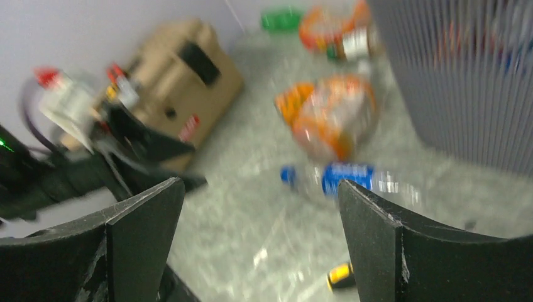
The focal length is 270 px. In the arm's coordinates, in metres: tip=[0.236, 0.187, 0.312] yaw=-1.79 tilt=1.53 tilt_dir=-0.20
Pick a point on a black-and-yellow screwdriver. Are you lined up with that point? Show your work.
Black-and-yellow screwdriver: at (341, 278)
Going straight down, the gripper lands at: (384, 285)
Offset right in the picture ≈ -0.048 m
Offset up in the picture ≈ 0.008 m
Picture right, in the arm's axes = (cos(yaw), sin(yaw)) = (cos(-1.79), sin(-1.79)) = (-0.217, -0.976)
Picture up, in the arm's axes = (-sin(yaw), cos(yaw)) = (0.976, -0.217)
Move = offset right × picture right + offset up × picture up = -0.048 × (-0.217, -0.976) + 0.008 × (0.976, -0.217) = (0.018, 0.045) m
Goal = tip + move = (0.236, 0.187) + (0.018, 0.045) = (0.254, 0.232) m
Length of the move = √(0.018² + 0.045²) = 0.048 m
Lined up (within 0.02 m)? 0.048 ≥ 0.02, so no
